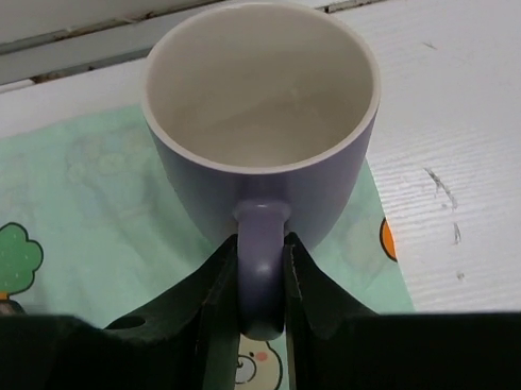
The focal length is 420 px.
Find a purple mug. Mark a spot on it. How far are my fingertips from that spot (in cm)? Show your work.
Where the fingertips would meet: at (263, 244), depth ≈ 14.9 cm
Purple mug: at (263, 90), depth ≈ 18.7 cm
Forward = object depth - fingertip depth = 18.7 - 14.9 = 3.8 cm
Right of the fingertips ≈ -0.2 cm
Down from the fingertips ≈ -6.3 cm
Total distance = sqrt(forward^2 + right^2 + down^2) = sqrt(3.8^2 + (-0.2)^2 + (-6.3)^2) = 7.4 cm
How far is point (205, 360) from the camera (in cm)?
6.7
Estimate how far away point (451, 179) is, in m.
0.236
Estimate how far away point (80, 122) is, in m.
0.255
